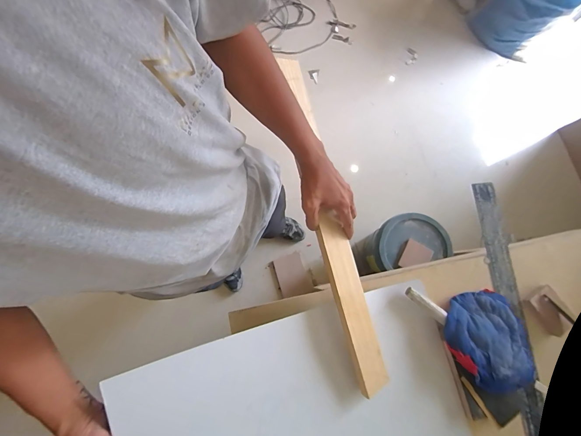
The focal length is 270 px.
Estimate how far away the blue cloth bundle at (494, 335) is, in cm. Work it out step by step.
Endpoints: (489, 290), (489, 392)
True size ≈ 20.4 cm
Apparent size = 392 - 290 = 102 px
Depth = focal length × true size / apparent size = 270 × 20.4 / 102 = 54.0 cm
